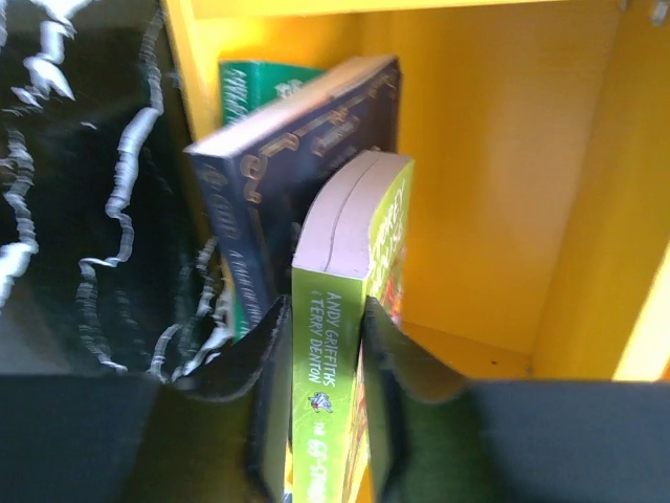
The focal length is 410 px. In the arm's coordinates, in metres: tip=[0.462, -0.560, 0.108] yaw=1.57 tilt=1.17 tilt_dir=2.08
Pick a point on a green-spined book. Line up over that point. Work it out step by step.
Green-spined book: pixel (257, 82)
Where the gripper would land: (240, 284)
Gap right in the picture ≈ 0.033 m
Gap up in the picture ≈ 0.076 m
Picture right, in the arm's axes = (cos(yaw), sin(yaw)) = (cos(1.57), sin(1.57)) = (0.001, 1.000)
Picture up, in the arm's axes = (-sin(yaw), cos(yaw)) = (-1.000, 0.001)
Move = gap right × picture right + gap up × picture up = 0.033 × (0.001, 1.000) + 0.076 × (-1.000, 0.001) = (-0.076, 0.033) m
Target = tip + move = (0.462, -0.560) + (-0.076, 0.033) = (0.386, -0.527) m
Length of the move = √((-0.076)² + 0.033²) = 0.083 m
Lined up before moving (within 0.02 m)? 0.083 ≥ 0.02, so no
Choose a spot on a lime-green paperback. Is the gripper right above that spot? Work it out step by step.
Lime-green paperback: pixel (345, 314)
Where the gripper would land: (240, 284)
Gap right in the picture ≈ -0.013 m, ignoring height (the point only appears right of the landing spot because of the viewpoint)
Gap up in the picture ≈ 0.008 m, ignoring height (the point only appears below the landing spot because of the viewpoint)
Picture right, in the arm's axes = (cos(yaw), sin(yaw)) = (cos(1.57), sin(1.57)) = (0.001, 1.000)
Picture up, in the arm's axes = (-sin(yaw), cos(yaw)) = (-1.000, 0.001)
Move = gap right × picture right + gap up × picture up = -0.013 × (0.001, 1.000) + 0.008 × (-1.000, 0.001) = (-0.008, -0.013) m
Target = tip + move = (0.462, -0.560) + (-0.008, -0.013) = (0.454, -0.573) m
Length of the move = √((-0.008)² + (-0.013)²) = 0.015 m
Lined up (within 0.02 m)? 0.015 < 0.02, so yes
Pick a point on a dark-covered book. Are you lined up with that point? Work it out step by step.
Dark-covered book: pixel (277, 199)
Where the gripper would land: (240, 284)
Gap right in the picture ≈ 0.013 m
Gap up in the picture ≈ 0.034 m
Picture right, in the arm's axes = (cos(yaw), sin(yaw)) = (cos(1.57), sin(1.57)) = (0.001, 1.000)
Picture up, in the arm's axes = (-sin(yaw), cos(yaw)) = (-1.000, 0.001)
Move = gap right × picture right + gap up × picture up = 0.013 × (0.001, 1.000) + 0.034 × (-1.000, 0.001) = (-0.034, 0.013) m
Target = tip + move = (0.462, -0.560) + (-0.034, 0.013) = (0.428, -0.547) m
Length of the move = √((-0.034)² + 0.013²) = 0.036 m
Lined up (within 0.02 m)? 0.036 ≥ 0.02, so no
